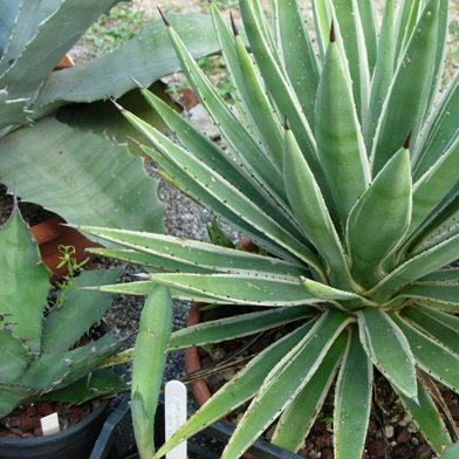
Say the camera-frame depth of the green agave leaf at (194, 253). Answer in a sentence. Its depth is about 1019 millimetres.
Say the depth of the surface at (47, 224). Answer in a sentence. Its depth is about 1215 millimetres.
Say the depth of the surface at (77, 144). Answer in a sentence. Its depth is about 1212 millimetres.
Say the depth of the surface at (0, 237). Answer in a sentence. Its depth is about 1057 millimetres.
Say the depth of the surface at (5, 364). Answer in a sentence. Its depth is about 1012 millimetres.
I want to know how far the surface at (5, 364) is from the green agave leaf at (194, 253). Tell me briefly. Close to 176 millimetres.
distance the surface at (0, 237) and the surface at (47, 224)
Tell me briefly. Best guess: 158 millimetres.
